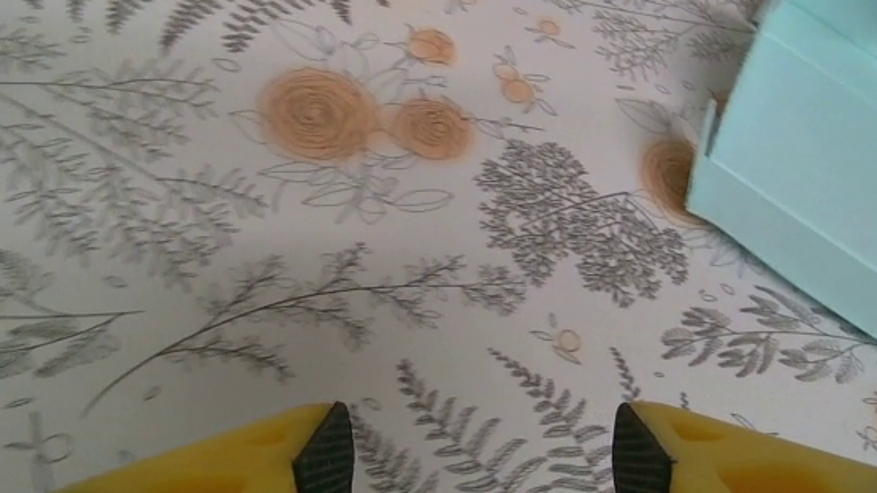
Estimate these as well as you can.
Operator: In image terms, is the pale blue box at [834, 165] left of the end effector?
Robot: No
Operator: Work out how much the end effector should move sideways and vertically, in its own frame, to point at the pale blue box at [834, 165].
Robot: The sideways and vertical offset from the gripper's axis to the pale blue box at [834, 165] is 15.9 centimetres right and 3.1 centimetres down.
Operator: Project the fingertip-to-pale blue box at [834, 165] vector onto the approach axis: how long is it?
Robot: Ignoring sideways offset, the pale blue box at [834, 165] is ahead of the fingertips along the tool axis by 18.4 centimetres.
